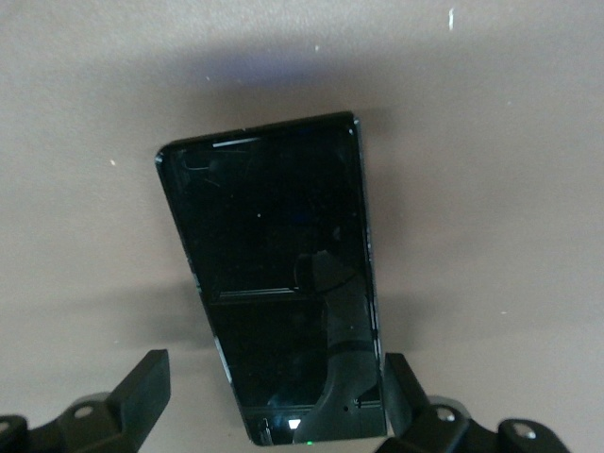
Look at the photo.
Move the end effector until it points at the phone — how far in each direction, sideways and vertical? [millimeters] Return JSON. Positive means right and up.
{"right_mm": -1, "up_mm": 45}

